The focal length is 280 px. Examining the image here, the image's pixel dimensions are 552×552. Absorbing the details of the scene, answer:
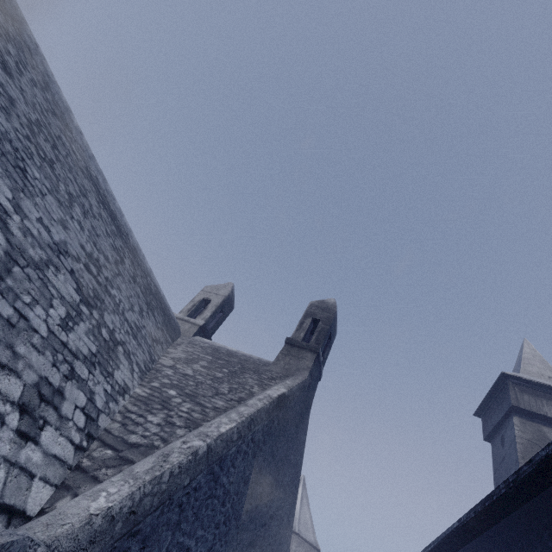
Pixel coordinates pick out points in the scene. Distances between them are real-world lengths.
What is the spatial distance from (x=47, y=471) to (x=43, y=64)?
28.7 feet

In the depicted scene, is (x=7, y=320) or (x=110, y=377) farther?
(x=110, y=377)

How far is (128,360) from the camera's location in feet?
18.5

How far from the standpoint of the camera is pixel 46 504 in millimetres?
2646

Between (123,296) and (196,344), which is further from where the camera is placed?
(196,344)

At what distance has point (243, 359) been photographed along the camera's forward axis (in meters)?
10.1

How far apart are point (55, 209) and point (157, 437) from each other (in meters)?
4.11

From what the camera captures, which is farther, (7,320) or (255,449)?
(255,449)

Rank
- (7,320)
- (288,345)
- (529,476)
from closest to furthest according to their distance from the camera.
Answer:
(7,320) → (529,476) → (288,345)

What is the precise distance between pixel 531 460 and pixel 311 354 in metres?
5.92

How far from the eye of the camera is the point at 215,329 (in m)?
13.7

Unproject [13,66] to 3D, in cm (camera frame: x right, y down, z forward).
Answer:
(-490, -390, 514)

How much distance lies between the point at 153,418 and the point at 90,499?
2179 mm

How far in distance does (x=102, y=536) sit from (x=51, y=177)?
5.41m

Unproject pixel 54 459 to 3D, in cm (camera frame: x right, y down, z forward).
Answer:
(-236, 195, 294)

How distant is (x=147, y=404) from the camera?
502 cm

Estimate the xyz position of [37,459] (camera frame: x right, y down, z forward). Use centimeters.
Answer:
(-236, 181, 273)

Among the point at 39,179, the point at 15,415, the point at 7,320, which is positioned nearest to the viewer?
the point at 15,415

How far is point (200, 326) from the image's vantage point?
1248 cm

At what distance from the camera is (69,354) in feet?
12.4

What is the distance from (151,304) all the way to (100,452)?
5728 mm

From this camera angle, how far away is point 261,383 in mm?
7734

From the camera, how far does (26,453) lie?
8.63 feet
